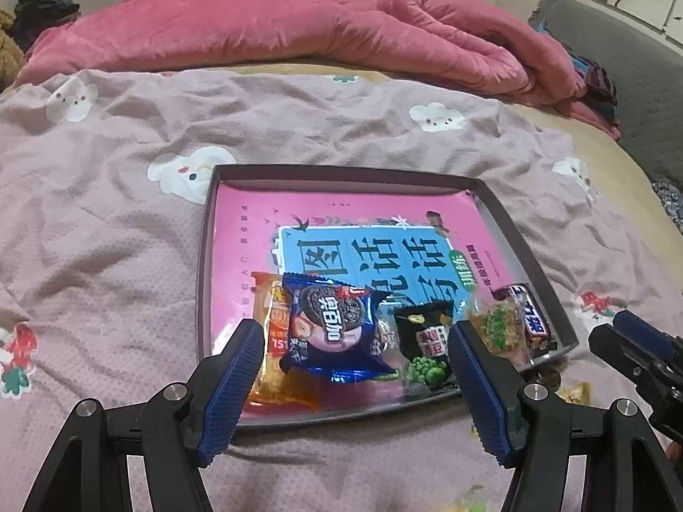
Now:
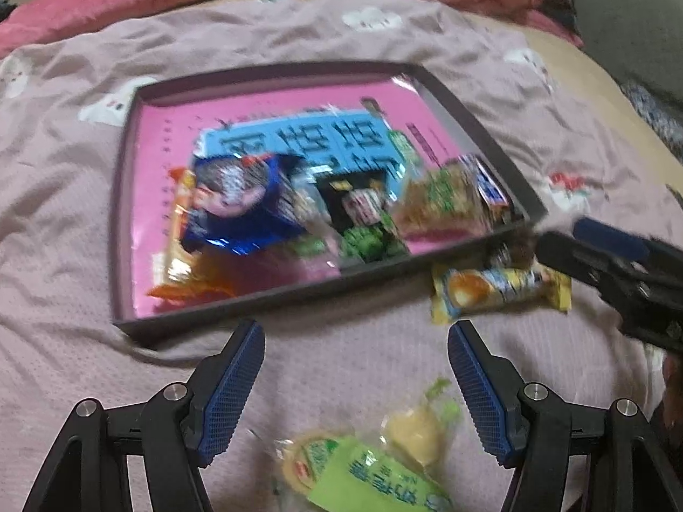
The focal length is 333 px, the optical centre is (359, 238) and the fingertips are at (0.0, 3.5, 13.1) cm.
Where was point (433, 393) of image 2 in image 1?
[467, 493]
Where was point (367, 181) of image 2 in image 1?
[438, 316]
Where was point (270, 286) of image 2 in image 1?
[346, 402]
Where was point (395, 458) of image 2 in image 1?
out of view
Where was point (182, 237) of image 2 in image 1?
[278, 356]
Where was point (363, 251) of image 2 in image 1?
[428, 378]
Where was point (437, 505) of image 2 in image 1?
out of view
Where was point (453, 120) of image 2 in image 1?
[506, 243]
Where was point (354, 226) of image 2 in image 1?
[423, 356]
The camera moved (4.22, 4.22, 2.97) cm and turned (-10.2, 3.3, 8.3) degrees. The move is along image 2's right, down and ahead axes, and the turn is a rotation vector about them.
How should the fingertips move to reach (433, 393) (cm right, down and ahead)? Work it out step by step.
Match in image 1: (467, 493)
Lens distortion: too large to triangulate
Depth: about 16.2 cm
Right of the camera: about 4.0 cm
Down from the camera: about 8.3 cm
Offset = (right, down, depth) - fingertips = (4.0, 8.3, 16.2) - (0.0, 3.5, 13.1) = (4.0, 4.8, 3.1) cm
Between the fingers? no
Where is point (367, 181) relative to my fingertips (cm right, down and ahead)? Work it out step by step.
Match in image 1: (438, 316)
Lens distortion: small
Without the rotation = (438, 316) rotated by (10.2, -3.3, -8.3) degrees = (422, 245)
Shift in y = 245 - 181 = 64 px
Pixels from centre = 245 - 238 = 7 px
Depth = (focal length * move down - pixels from centre * move ahead) / shift = (333 * 4.22 - 7 * 2.97) / 64 = (1405.26 - 20.79) / 64 = 1384.47 / 64 = 21.6 cm
Right of the camera = (x - centre x) * depth / focal length = (367 - 359) * 21.6 / 333 = 0.5 cm
Down from the camera = (y - centre y) * depth / focal length = (181 - 238) * 21.6 / 333 = -3.7 cm
Offset = (right, down, depth) - fingertips = (0.5, -3.7, 21.6) - (0.0, 3.5, 13.1) = (0.5, -7.2, 8.5) cm
Between the fingers? no
